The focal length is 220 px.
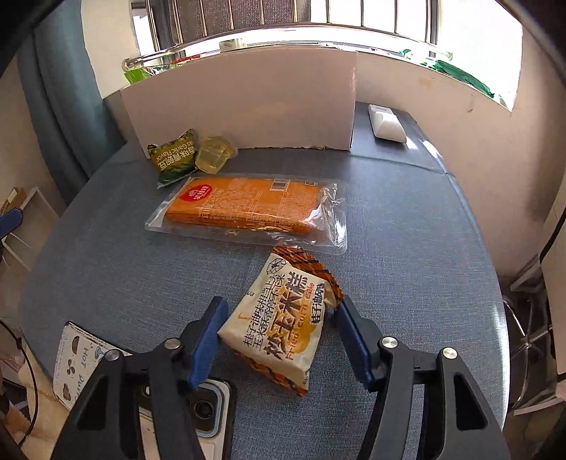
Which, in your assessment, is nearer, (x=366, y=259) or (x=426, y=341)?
(x=426, y=341)

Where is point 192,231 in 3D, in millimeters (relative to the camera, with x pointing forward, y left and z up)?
(165, 69, 11)

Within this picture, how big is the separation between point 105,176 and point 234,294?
0.313m

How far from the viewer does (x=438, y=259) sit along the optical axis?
0.133 metres

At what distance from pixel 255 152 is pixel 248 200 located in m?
0.102

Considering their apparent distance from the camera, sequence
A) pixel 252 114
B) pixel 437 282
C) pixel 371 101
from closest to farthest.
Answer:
pixel 437 282 → pixel 252 114 → pixel 371 101

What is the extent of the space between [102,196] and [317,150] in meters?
0.287

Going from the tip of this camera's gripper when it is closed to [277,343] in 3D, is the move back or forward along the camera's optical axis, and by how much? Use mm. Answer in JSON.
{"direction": "back", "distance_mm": 39}

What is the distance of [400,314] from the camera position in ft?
0.375

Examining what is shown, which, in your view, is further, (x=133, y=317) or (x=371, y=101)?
(x=371, y=101)

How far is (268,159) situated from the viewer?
0.221 meters

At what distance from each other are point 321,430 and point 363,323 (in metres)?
0.063

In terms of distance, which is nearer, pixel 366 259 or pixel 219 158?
pixel 366 259

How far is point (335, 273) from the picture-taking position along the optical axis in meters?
0.136

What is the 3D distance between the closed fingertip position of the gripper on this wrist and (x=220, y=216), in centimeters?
7.7

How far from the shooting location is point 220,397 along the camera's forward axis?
87 millimetres

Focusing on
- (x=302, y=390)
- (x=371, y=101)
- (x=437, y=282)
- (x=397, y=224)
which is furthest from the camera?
(x=371, y=101)

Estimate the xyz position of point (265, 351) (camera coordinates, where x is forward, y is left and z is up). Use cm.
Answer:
(8.8, 0.6, -4.7)

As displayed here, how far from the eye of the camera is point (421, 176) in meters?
0.194

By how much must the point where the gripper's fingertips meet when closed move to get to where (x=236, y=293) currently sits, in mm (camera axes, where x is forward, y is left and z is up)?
(3, 28, 6)

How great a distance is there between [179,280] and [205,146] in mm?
150

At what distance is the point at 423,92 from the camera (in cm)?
29.9

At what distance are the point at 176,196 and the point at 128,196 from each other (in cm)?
8.0

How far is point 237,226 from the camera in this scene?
158 mm

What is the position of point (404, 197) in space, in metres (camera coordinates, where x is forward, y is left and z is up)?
(0.174, -0.116, 0.043)

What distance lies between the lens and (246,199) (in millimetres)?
163

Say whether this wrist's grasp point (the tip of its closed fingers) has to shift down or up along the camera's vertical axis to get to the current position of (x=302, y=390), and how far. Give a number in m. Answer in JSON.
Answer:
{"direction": "down", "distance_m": 0.032}
